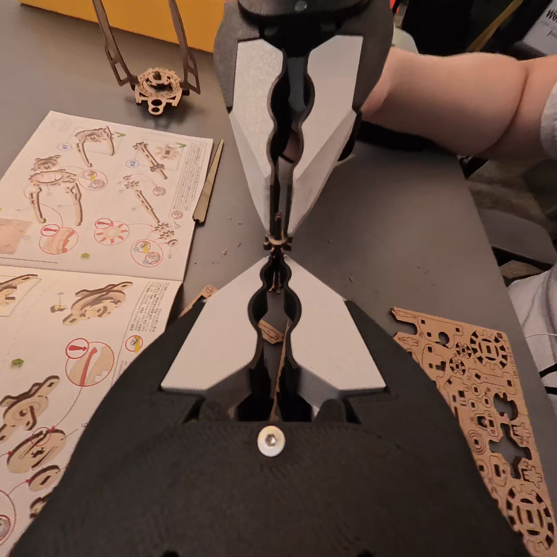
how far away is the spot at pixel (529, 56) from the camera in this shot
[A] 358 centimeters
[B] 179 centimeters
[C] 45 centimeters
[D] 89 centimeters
C
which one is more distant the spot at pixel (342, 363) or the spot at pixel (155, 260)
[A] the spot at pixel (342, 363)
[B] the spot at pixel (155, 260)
B
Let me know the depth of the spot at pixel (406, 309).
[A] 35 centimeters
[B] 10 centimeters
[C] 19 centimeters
C
